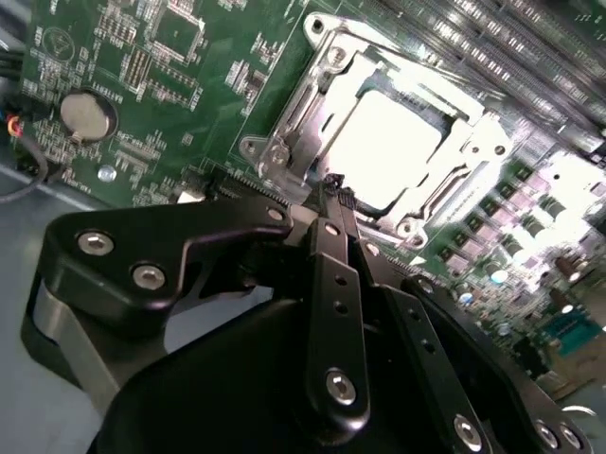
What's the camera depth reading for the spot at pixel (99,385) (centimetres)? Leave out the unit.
6.5
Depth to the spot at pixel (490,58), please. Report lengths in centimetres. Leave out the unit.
14.3
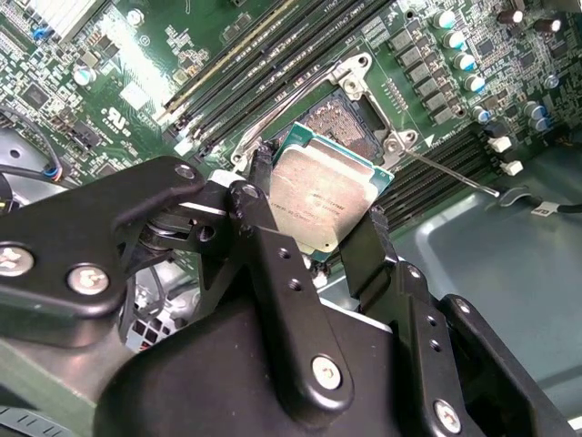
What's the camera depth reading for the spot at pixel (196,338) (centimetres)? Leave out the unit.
6.5
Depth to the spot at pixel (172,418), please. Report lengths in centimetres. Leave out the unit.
5.1
